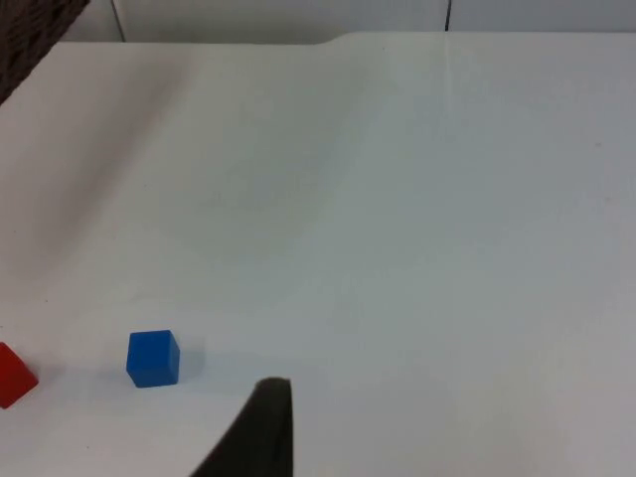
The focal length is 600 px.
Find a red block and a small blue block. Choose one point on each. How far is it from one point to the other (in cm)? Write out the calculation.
Red block: pixel (18, 380), depth ≈ 42.2 cm
Small blue block: pixel (153, 350), depth ≈ 42.0 cm
Difference across the image ≈ 9.5 cm
Depth difference = 42.2 - 42.0 = 0.2 cm
Distance = sqrt(difference across the image^2 + depth difference^2) = sqrt(9.5^2 + 0.2^2) = 9.5 cm
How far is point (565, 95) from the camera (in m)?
0.631
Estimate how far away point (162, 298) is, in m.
0.483
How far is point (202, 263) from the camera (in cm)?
50.5
